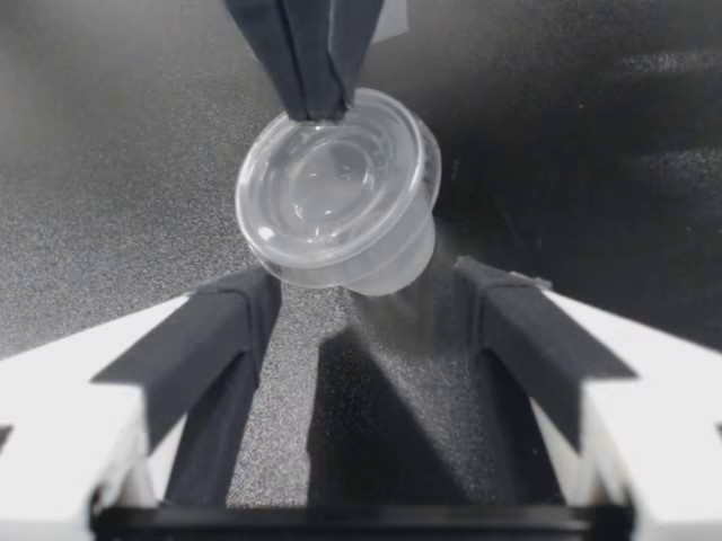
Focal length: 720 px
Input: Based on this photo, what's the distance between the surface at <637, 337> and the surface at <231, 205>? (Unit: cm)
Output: 13.6 centimetres
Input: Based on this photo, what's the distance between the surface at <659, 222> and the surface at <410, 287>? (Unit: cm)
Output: 5.4 centimetres
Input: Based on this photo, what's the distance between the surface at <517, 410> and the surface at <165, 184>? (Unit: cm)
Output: 14.4 centimetres
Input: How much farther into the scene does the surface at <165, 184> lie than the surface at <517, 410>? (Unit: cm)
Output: 11.2 centimetres
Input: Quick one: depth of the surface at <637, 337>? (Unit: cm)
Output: 7.9 centimetres
